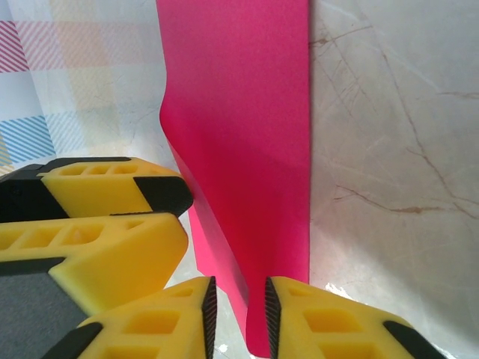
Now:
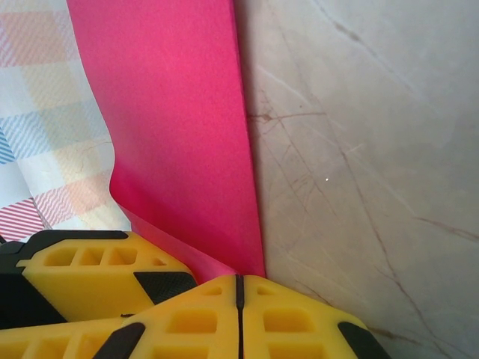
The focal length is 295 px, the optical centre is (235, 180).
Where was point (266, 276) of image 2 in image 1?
[309, 194]
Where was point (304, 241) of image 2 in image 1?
[347, 144]
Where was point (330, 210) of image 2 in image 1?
[371, 108]
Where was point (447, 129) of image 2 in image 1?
[465, 13]
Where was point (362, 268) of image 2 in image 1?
[396, 153]
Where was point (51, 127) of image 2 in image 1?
[105, 105]
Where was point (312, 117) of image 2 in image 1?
[361, 31]
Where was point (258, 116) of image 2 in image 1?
[315, 42]
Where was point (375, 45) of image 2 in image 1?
out of view
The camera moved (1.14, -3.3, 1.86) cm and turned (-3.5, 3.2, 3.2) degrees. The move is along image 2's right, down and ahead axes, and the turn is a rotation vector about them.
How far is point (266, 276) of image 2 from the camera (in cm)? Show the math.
Match in image 1: (309, 194)
Lens distortion: small
With the camera's turn undone = (309, 194) rotated by (3.5, -3.2, -3.2) degrees = (292, 172)
Shift in y = 172 - 276 = -104 px
Pixels from centre = 172 - 180 = -8 px
Depth = (focal length · move down - pixels from centre · move ahead) / shift = (295 · (-3.3) - (-8) · 1.86) / (-104) = (-973.5 - (-14.88)) / (-104) = -958.62 / (-104) = 9.2 cm
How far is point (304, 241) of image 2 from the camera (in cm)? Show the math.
Match in image 1: (347, 144)
Lens distortion: small
With the camera's turn undone = (347, 144) rotated by (3.5, -3.2, -3.2) degrees = (327, 121)
Shift in y = 121 - 241 = -120 px
Pixels from centre = 121 - 180 = -59 px
Depth = (focal length · move down - pixels from centre · move ahead) / shift = (295 · (-3.3) - (-59) · 1.86) / (-120) = (-973.5 - (-109.74)) / (-120) = -863.76 / (-120) = 7.2 cm
